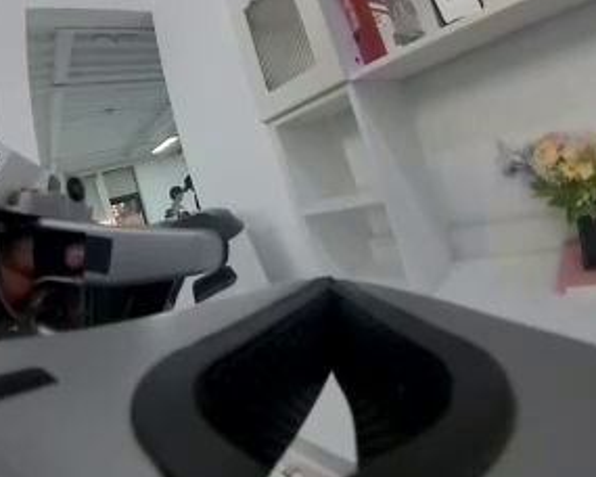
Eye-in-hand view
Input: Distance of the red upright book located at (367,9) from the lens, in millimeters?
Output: roughly 536 millimeters
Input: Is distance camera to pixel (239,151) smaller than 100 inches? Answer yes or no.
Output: yes
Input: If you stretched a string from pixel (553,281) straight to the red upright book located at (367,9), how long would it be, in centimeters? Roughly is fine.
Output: roughly 69 centimeters
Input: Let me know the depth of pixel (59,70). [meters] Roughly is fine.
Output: roughly 2.01 meters
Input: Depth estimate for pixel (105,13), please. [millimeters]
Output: roughly 1439 millimeters
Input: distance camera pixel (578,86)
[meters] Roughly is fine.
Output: roughly 0.45 meters
